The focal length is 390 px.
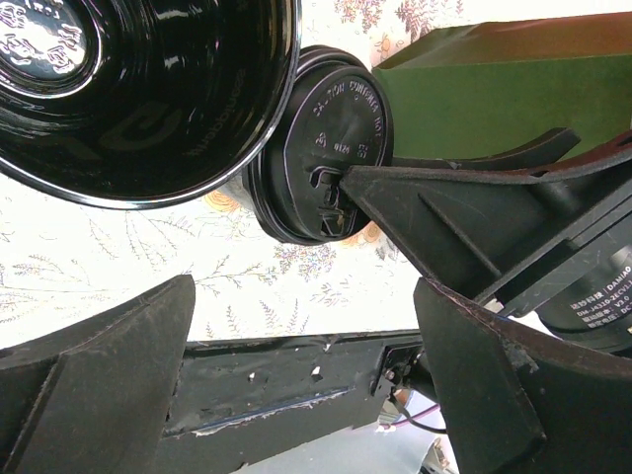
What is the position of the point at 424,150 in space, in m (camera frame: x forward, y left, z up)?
(0.314, -0.094, 0.073)

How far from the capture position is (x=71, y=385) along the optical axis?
0.236 ft

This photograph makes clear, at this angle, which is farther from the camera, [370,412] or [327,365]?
[370,412]

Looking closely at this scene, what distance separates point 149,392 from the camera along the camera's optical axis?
0.107 meters

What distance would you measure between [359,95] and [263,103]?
0.071 meters

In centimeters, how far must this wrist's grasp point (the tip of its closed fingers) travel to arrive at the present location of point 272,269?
16.4

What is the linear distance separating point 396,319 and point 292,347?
0.598 feet

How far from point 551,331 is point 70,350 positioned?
8.30 inches

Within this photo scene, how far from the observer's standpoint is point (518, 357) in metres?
0.077

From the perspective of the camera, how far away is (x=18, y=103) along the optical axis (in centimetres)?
13.8

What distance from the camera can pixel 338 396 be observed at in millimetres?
443

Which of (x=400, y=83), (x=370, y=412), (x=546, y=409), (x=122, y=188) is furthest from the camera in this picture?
(x=370, y=412)

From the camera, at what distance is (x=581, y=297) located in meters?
0.174

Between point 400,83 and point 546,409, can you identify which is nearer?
point 546,409

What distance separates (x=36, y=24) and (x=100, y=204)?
0.103m

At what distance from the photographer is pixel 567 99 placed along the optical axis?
0.230 m

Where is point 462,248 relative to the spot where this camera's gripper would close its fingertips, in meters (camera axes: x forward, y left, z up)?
(0.021, -0.070, 0.015)

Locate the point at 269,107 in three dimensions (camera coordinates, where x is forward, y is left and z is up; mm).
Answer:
(113, 11, 39)

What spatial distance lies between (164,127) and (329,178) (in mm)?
72

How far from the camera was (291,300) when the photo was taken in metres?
0.339

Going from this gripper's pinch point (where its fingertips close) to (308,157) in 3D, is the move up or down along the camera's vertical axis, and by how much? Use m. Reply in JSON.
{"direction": "up", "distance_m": 0.052}

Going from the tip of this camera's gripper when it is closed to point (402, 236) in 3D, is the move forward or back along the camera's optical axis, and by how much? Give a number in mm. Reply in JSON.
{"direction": "forward", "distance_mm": 27}

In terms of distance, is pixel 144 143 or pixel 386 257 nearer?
pixel 144 143

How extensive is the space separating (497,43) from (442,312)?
23.9 cm

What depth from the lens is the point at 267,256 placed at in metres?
0.303

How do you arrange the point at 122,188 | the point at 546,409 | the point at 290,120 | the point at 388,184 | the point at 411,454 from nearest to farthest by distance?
the point at 546,409 < the point at 122,188 < the point at 290,120 < the point at 388,184 < the point at 411,454

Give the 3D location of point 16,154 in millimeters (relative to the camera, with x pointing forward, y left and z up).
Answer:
(75, 57, 17)
